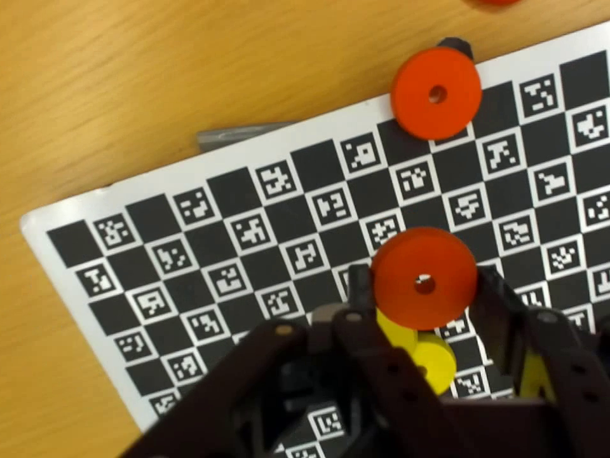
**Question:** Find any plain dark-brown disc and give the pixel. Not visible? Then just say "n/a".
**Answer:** n/a

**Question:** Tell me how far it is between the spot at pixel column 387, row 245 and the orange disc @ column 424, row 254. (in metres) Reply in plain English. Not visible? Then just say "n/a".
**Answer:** Straight line: 0.013 m.

